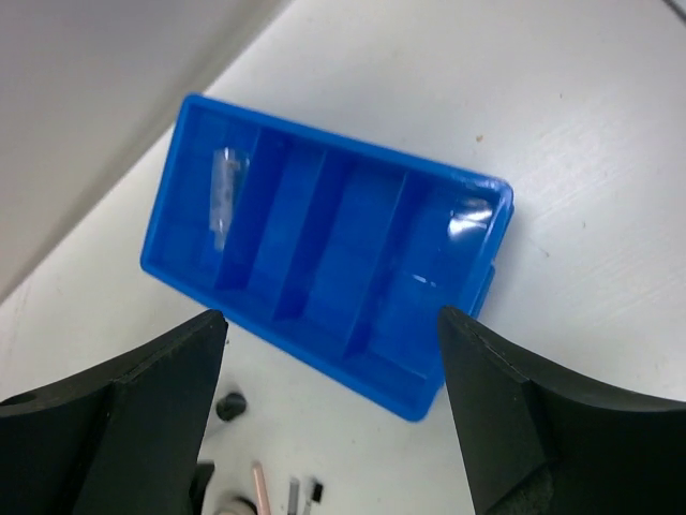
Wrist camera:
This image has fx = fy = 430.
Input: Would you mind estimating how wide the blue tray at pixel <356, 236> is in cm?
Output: approx. 19.2 cm
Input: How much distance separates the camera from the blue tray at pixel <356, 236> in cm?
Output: approx. 43.8 cm
